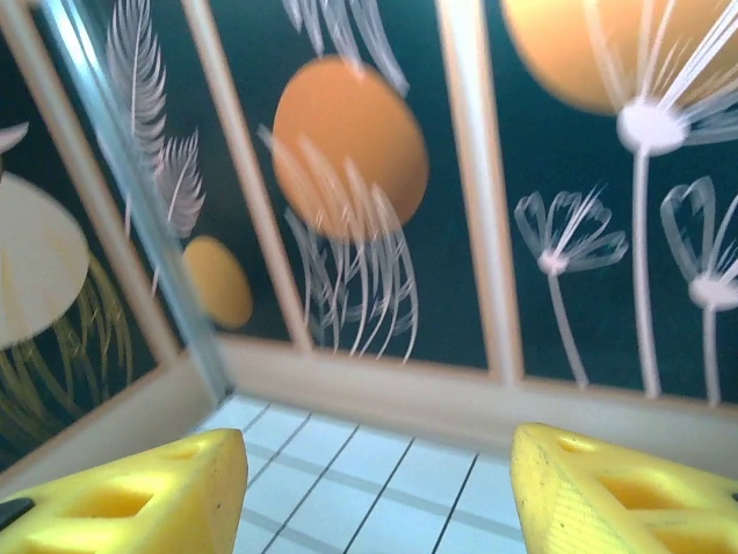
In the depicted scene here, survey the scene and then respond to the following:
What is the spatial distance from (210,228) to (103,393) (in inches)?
13.21

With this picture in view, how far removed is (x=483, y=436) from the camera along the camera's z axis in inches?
25.80

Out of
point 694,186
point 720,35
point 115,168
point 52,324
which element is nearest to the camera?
point 720,35

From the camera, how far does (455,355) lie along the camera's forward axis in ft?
2.070

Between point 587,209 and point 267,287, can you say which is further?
point 267,287

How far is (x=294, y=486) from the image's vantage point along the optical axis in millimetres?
656

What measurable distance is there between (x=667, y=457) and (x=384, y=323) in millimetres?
385

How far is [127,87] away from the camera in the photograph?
730 millimetres

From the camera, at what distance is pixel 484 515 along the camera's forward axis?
21.55 inches

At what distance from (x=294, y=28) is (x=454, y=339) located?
0.436m

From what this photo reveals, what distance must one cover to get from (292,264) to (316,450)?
29.3cm

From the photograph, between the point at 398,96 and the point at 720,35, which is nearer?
the point at 720,35

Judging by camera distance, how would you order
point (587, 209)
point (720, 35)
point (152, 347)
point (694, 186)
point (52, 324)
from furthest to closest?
point (152, 347)
point (52, 324)
point (587, 209)
point (694, 186)
point (720, 35)

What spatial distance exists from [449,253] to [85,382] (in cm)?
63.2

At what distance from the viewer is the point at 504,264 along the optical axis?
53.5 centimetres

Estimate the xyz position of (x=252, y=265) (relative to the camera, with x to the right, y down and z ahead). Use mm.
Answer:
(-195, -19, 766)

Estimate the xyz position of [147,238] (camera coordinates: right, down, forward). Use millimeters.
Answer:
(-403, -70, 831)

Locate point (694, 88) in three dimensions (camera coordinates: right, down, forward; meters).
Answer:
(0.270, -0.156, 0.379)

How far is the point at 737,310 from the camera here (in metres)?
0.433

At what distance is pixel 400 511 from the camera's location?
1.897ft

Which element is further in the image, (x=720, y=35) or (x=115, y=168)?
(x=115, y=168)

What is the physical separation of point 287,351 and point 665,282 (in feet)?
1.927

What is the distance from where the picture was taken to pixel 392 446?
2.249 feet
